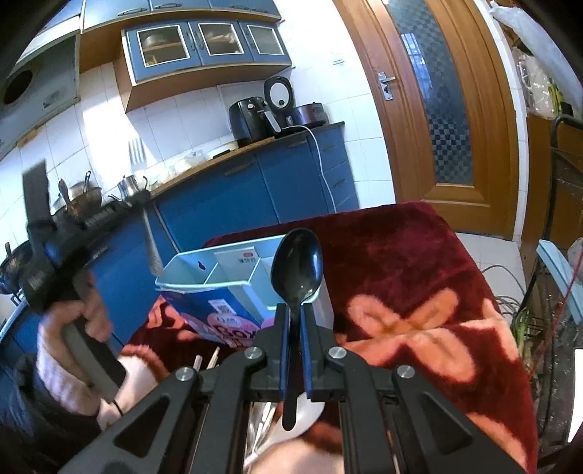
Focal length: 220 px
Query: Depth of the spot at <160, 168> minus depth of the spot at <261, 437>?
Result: Around 86.3 centimeters
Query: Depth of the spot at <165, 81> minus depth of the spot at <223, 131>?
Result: Around -53.6 centimeters
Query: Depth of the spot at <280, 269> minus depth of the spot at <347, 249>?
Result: Around -23.4 centimeters
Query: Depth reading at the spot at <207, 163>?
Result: Around 72.1 centimeters
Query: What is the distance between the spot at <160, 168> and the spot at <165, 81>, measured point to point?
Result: Around 49.2 centimeters
